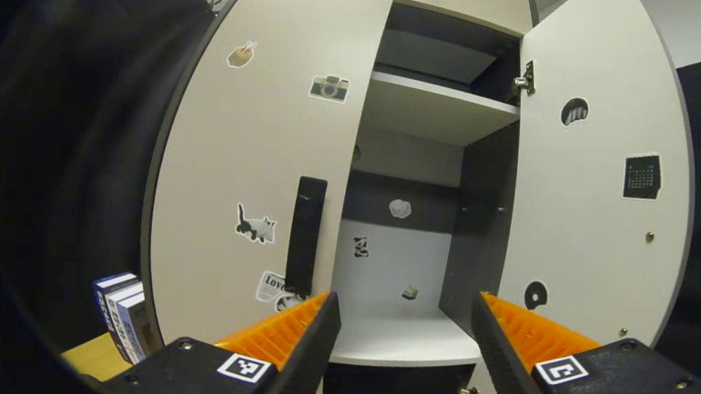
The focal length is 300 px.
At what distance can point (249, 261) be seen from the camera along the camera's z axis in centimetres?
33.1

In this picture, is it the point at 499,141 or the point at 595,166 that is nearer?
the point at 595,166

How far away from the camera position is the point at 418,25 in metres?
0.391

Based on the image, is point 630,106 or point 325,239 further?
point 325,239

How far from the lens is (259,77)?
0.335 metres

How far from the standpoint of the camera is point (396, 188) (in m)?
0.649

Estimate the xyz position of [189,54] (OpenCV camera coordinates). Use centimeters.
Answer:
(-64.6, -56.9, 85.7)

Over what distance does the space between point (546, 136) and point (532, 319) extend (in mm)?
309

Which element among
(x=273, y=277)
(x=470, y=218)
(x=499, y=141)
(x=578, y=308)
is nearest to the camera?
(x=578, y=308)

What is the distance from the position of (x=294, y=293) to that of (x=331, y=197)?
0.457 ft

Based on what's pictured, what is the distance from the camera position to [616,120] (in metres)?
0.186

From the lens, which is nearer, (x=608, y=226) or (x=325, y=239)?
(x=608, y=226)

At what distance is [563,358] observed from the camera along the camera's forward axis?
6.2 centimetres

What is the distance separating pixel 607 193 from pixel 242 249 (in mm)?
405

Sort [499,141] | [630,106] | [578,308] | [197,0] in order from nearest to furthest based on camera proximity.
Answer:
[630,106] < [578,308] < [499,141] < [197,0]

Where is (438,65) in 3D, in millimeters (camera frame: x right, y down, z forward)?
(181, -321, 548)

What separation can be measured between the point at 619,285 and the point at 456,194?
48.8cm

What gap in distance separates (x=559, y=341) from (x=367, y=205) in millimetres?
572

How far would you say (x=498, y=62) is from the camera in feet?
1.467

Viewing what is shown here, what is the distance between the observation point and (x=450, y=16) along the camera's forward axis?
0.348 m

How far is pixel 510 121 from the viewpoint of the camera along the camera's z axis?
1.336 feet

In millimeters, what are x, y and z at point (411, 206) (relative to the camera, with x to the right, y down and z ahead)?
(136, 25, 648)

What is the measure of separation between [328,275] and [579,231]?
288 mm
